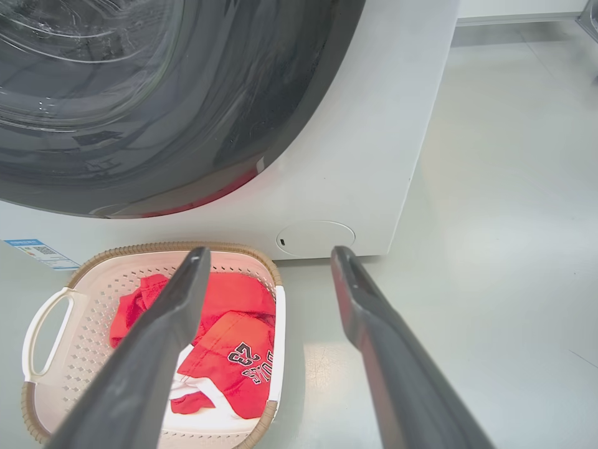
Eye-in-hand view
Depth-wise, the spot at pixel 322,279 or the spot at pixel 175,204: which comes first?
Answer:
That would be the spot at pixel 175,204.
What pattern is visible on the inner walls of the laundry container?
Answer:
The inner walls are covered with rows of small holes.
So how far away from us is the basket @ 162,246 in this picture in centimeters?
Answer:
Roughly 39.3 cm.
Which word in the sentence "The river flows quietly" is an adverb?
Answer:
The word "quietly".
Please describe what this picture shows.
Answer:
Two dark gripper fingers extend over a light-coloured basket holding red and white clothing, which sits in front of a white front-loading machine with a large round door.
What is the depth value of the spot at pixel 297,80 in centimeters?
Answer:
About 23.0 cm.
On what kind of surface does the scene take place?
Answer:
The scene takes place on a smooth, pale grey-green floor.
